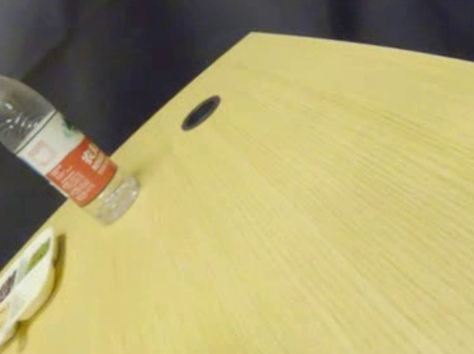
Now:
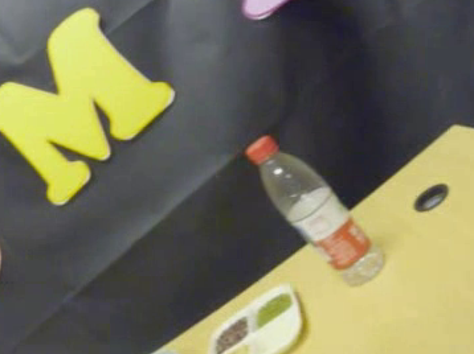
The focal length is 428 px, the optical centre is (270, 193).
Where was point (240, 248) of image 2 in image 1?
[34, 189]
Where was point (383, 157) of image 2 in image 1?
[175, 75]
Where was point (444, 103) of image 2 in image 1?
[251, 14]
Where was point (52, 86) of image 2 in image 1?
out of view
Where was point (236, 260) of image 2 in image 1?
[28, 204]
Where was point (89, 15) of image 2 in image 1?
out of view
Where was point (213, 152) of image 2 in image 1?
out of view
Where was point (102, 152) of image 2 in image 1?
out of view
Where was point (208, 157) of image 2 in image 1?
out of view
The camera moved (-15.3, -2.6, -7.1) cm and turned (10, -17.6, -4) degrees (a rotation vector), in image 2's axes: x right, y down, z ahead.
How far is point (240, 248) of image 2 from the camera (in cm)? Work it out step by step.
In image 1: (34, 189)
Lens distortion: too large to triangulate
Depth ≈ 86.6 cm
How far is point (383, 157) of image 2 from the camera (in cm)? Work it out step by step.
In image 1: (175, 75)
Lens distortion: too large to triangulate
Depth ≈ 86.1 cm
